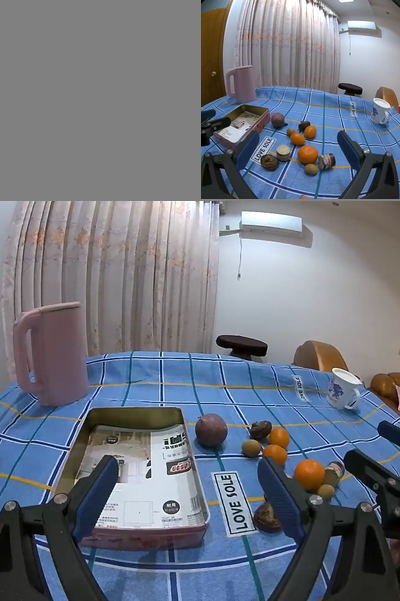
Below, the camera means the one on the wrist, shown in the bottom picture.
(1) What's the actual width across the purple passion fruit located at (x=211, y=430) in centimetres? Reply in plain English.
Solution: Edge to edge, the purple passion fruit located at (x=211, y=430) spans 4.9 cm.
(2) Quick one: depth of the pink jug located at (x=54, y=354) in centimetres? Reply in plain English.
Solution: In this image, the depth of the pink jug located at (x=54, y=354) is roughly 32.8 cm.
